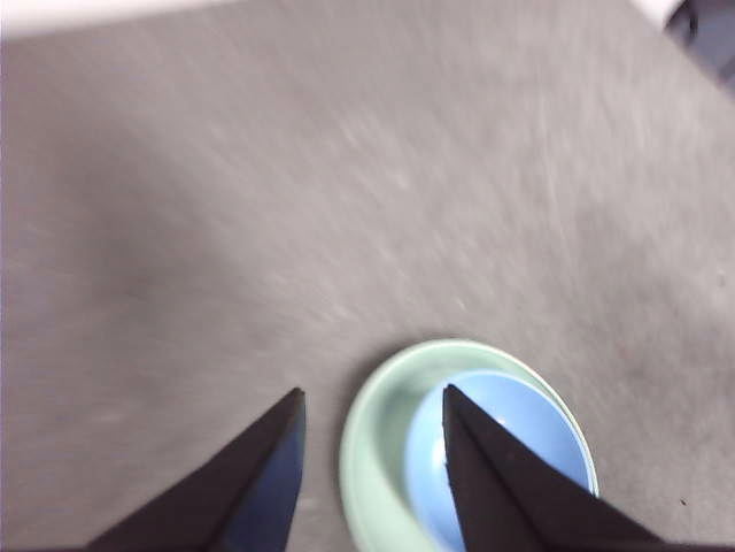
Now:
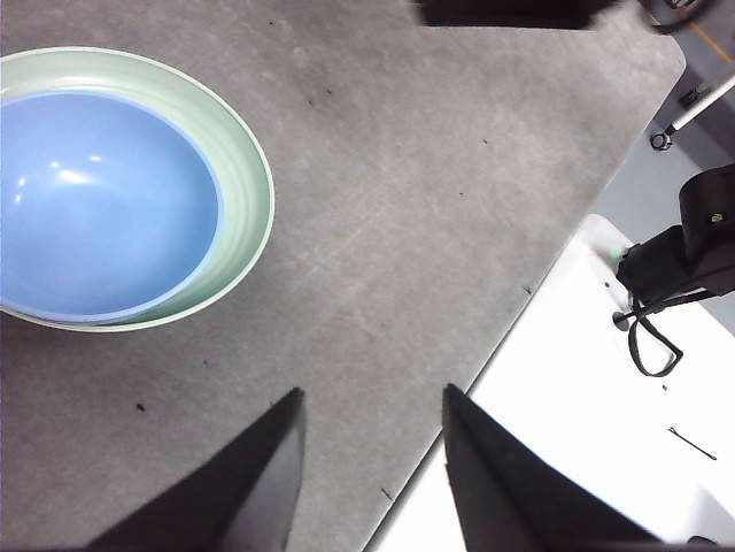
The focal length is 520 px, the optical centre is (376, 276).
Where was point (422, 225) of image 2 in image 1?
out of view
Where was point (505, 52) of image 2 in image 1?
[717, 368]
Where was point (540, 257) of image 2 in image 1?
out of view
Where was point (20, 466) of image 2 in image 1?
out of view
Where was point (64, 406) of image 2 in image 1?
out of view
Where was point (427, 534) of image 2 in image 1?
out of view
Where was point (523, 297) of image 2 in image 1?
out of view
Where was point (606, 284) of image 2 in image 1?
out of view
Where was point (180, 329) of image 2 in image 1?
out of view
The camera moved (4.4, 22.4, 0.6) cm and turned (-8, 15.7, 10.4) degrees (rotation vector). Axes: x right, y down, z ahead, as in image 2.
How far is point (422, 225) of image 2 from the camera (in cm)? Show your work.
In image 1: out of view, so can't triangulate
Estimated depth ~ 44.3 cm
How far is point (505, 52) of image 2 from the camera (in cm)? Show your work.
In image 1: (717, 368)
Lens distortion: small
Corrected for the turn = (717, 368) rotated by (8, -15.7, -10.4) degrees = (543, 245)
Shift in y = 245 - 52 = 193 px
Pixels from centre = 245 - 276 = -31 px
Depth = (focal length * move down - pixels from centre * move ahead) / shift = (520 * 22.4 - (-31) * 0.6) / 193 = (11648 - (-18.6)) / 193 = 11666.6 / 193 = 60.4 cm
